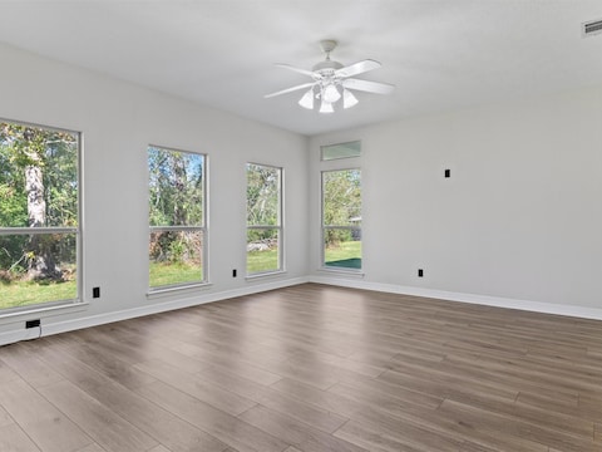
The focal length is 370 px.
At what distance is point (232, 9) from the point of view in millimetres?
2785

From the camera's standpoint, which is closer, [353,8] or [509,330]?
[353,8]

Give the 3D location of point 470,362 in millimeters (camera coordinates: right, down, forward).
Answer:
(1334, 1068, 2946)

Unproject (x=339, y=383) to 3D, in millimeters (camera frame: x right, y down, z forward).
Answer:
(260, 1071, 2552)

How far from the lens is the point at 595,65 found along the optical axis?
3.82m

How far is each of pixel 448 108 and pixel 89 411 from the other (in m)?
5.27

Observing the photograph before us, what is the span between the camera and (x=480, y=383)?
2553 millimetres

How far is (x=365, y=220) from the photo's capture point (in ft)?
20.6

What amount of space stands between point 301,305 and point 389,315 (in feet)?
3.85

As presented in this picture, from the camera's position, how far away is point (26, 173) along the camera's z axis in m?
3.60

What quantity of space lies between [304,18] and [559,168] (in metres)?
3.67

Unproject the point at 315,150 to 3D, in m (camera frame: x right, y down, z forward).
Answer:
(0.26, -1.39, 6.87)

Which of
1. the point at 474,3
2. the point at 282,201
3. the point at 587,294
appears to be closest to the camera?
the point at 474,3

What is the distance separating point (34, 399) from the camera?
2.33 metres

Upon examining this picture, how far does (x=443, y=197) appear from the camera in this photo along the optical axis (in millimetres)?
5456

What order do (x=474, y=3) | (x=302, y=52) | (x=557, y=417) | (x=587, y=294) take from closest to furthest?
(x=557, y=417)
(x=474, y=3)
(x=302, y=52)
(x=587, y=294)

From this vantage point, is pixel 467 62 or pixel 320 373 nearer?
pixel 320 373

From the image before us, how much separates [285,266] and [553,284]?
12.7 feet

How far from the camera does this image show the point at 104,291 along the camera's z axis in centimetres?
410

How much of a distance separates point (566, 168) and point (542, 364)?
9.01 ft

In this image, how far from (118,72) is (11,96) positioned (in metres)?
1.01

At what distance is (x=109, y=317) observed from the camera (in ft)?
13.6

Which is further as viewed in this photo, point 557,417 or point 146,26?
point 146,26
